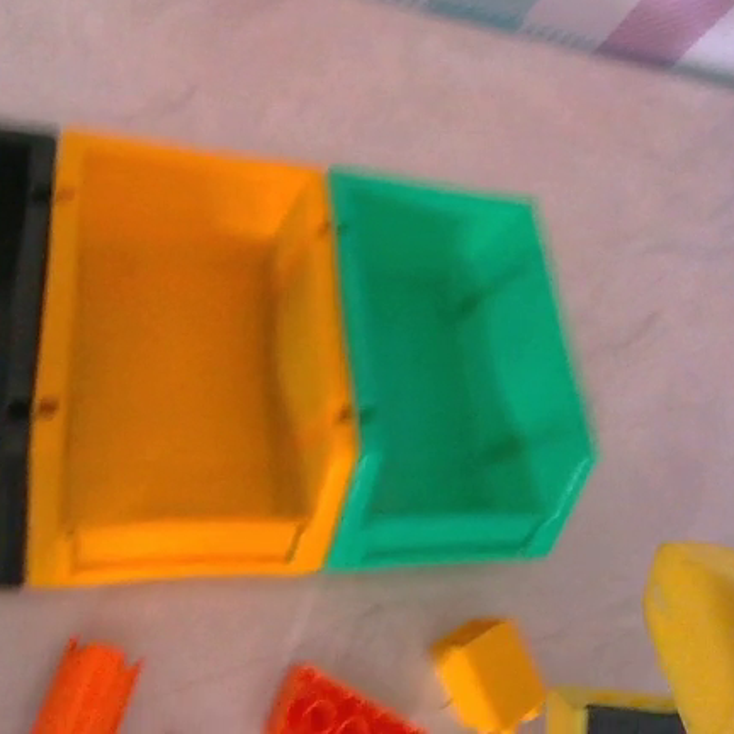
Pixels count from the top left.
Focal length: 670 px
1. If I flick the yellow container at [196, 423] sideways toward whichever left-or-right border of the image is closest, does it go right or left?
left
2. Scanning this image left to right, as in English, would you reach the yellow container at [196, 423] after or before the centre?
before
